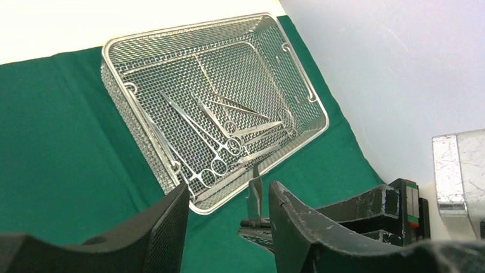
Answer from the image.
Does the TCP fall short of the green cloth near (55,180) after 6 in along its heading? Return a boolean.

False

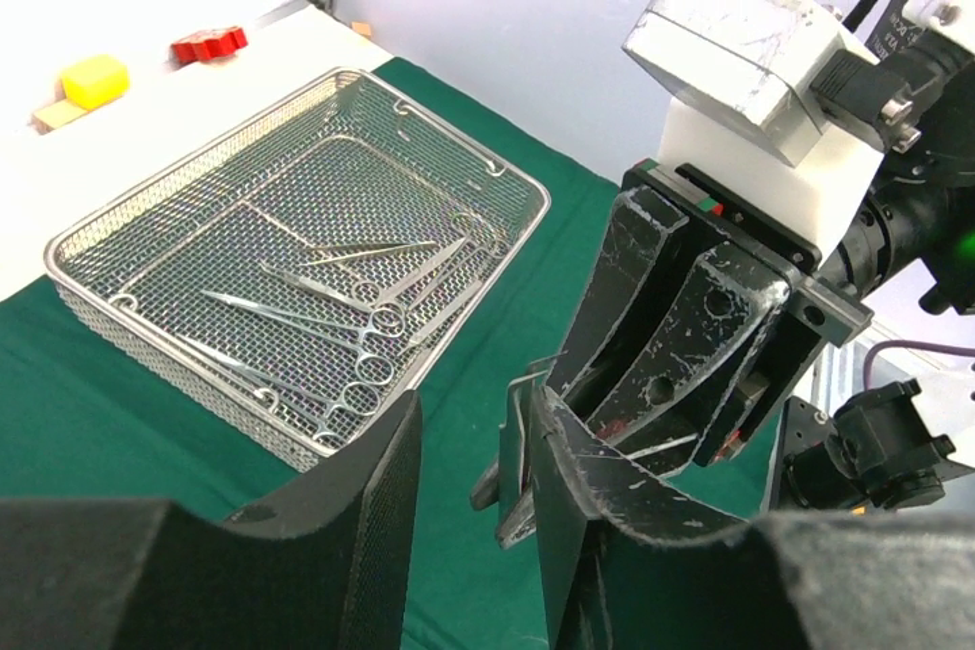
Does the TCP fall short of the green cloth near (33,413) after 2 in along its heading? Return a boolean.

True

